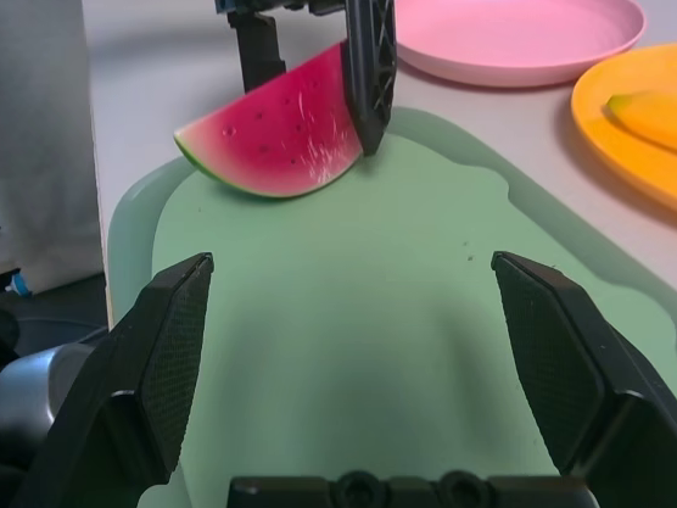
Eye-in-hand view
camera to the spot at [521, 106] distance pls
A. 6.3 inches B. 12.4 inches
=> B
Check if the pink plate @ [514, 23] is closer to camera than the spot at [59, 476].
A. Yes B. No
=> B
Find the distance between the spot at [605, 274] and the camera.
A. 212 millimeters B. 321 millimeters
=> A
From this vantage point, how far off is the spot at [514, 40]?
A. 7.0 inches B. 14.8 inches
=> B
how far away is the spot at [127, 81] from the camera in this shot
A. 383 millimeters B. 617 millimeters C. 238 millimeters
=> A
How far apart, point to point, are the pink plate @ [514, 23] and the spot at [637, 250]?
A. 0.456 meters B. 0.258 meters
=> B
